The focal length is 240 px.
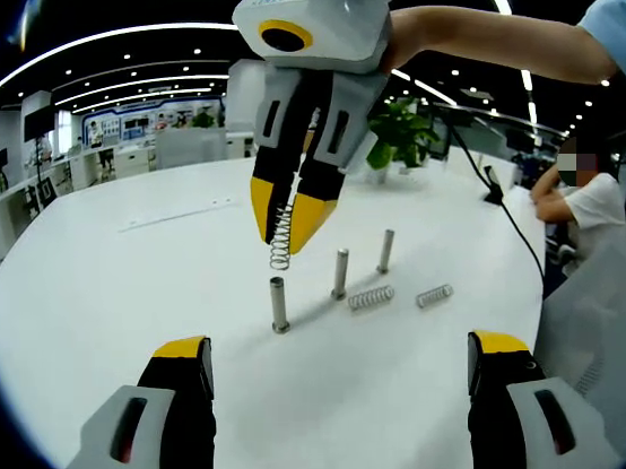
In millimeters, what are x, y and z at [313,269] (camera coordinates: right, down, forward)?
(0, 46, 315)

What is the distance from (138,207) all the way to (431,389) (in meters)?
0.658

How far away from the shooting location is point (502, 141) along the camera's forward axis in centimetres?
376.5

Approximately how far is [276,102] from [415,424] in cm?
25.7

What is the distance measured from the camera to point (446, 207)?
1.943 feet

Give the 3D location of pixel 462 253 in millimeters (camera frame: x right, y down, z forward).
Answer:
(261, 36, 361)

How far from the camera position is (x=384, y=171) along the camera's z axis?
75.2 centimetres

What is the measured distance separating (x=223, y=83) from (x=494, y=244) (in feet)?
22.129

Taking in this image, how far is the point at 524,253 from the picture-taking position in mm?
358

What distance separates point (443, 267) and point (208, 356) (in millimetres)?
336

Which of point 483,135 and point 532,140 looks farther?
point 483,135

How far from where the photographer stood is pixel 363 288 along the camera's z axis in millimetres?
282

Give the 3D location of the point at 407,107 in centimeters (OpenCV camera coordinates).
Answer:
(26.9, -37.0, 58.9)

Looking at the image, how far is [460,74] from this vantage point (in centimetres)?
377.0

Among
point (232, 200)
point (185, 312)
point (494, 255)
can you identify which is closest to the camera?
point (185, 312)

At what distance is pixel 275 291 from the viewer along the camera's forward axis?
0.192 metres

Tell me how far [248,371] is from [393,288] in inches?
7.70

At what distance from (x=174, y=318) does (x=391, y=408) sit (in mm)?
223

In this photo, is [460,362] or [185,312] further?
[185,312]

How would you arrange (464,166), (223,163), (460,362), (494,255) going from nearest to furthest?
(460,362) → (494,255) → (223,163) → (464,166)

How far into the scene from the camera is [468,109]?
4.393 metres

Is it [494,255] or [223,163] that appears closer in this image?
[494,255]

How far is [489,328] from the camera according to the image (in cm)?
20.4
